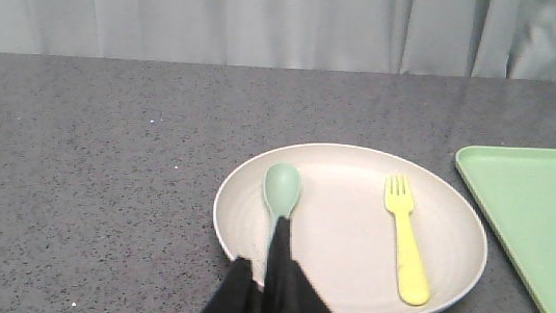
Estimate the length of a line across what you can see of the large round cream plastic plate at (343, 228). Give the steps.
Real size ≈ 21.6 cm
Edge pixels: (231, 175), (472, 286)
Size in pixels = √((472 − 231)² + (286 − 175)²) = 265 px
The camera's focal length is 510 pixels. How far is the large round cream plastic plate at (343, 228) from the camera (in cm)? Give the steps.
Depth = focal length × real size ÷ size in pixels = 510 × 21.6 ÷ 265 = 41.6 cm
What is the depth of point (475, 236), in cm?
41.6
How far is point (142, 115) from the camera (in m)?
0.601
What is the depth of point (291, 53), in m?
0.733
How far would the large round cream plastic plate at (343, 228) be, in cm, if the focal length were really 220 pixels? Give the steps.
Depth = focal length × real size ÷ size in pixels = 220 × 21.6 ÷ 265 = 17.9 cm
